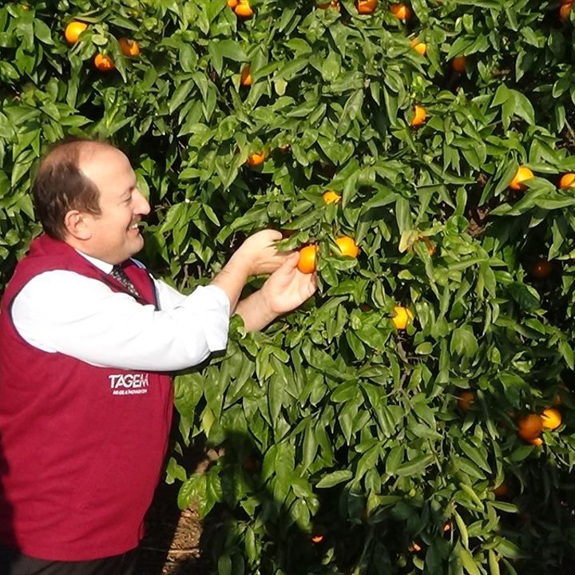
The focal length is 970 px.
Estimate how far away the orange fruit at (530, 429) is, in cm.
231.4
